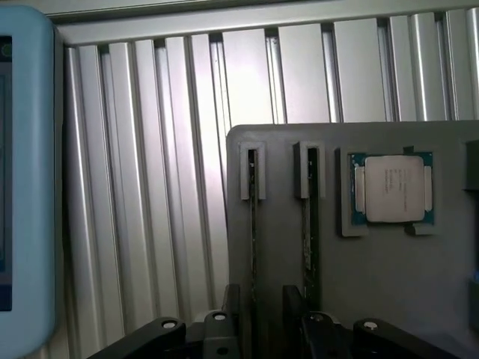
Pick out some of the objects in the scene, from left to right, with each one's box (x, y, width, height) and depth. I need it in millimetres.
1. light blue tablet device: [0, 6, 63, 353]; 177 mm
2. gray plastic tray: [228, 121, 251, 237]; 198 mm

